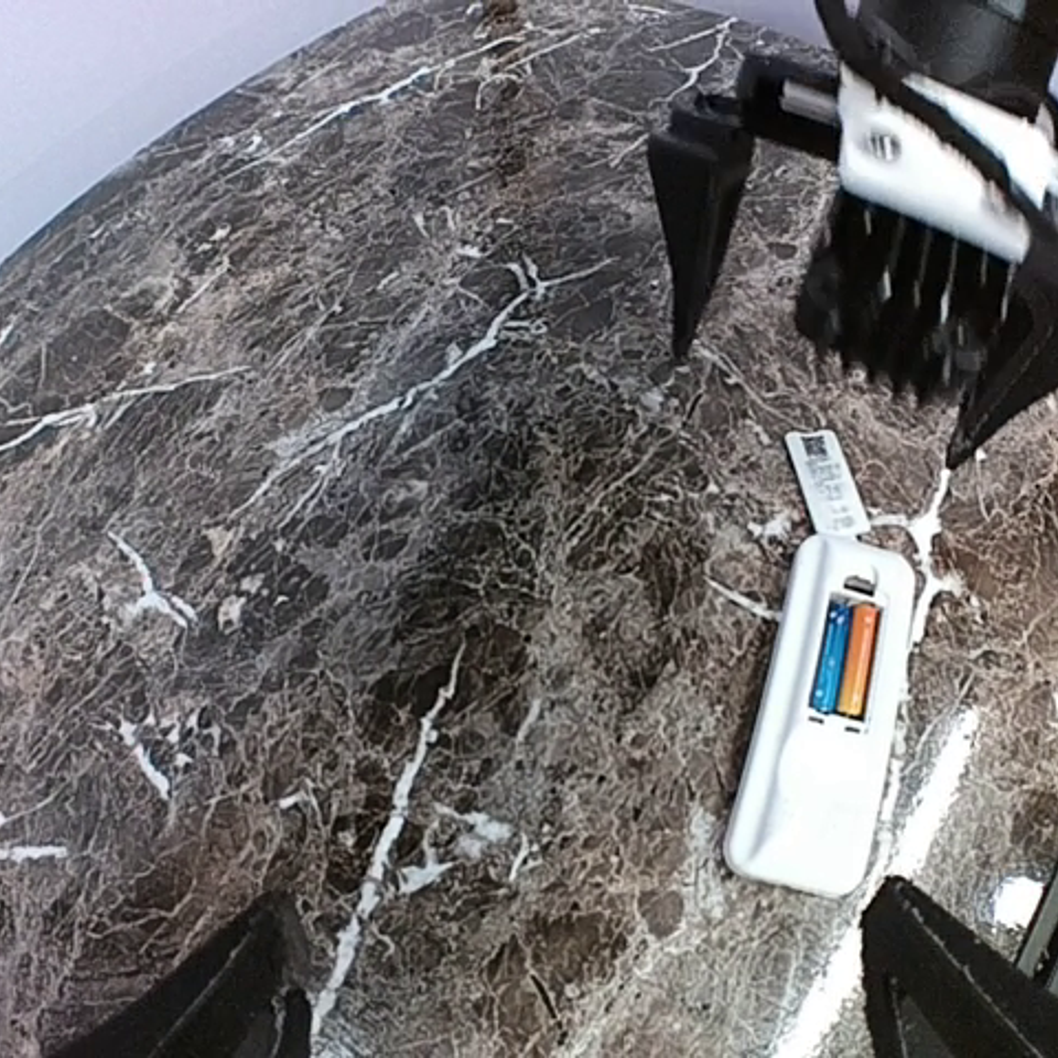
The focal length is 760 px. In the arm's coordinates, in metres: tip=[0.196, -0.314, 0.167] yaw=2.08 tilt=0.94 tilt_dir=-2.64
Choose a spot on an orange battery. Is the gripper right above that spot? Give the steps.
Orange battery: at (865, 616)
Going straight down, the gripper lands at: (578, 930)
Offset right in the picture ≈ 0.106 m
Offset up in the picture ≈ 0.104 m
Picture right, in the arm's axes = (cos(yaw), sin(yaw)) = (cos(2.08), sin(2.08)) = (-0.487, 0.873)
Picture up, in the arm's axes = (-sin(yaw), cos(yaw)) = (-0.873, -0.487)
Move = offset right × picture right + offset up × picture up = 0.106 × (-0.487, 0.873) + 0.104 × (-0.873, -0.487) = (-0.142, 0.042) m
Target = tip + move = (0.196, -0.314) + (-0.142, 0.042) = (0.054, -0.272) m
Distance to move = √((-0.142)² + 0.042²) = 0.148 m
Lined up (within 0.02 m)? 0.148 ≥ 0.02, so no
